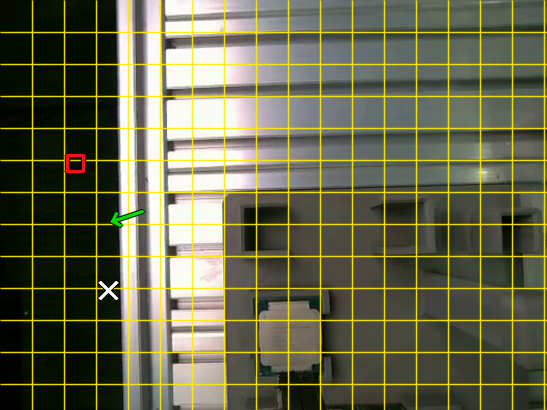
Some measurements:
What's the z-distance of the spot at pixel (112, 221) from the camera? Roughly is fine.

1154 mm

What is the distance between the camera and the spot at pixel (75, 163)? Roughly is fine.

1171 mm

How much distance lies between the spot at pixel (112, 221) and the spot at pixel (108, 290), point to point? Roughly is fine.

192 mm

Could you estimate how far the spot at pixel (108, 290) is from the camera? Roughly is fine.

1132 mm

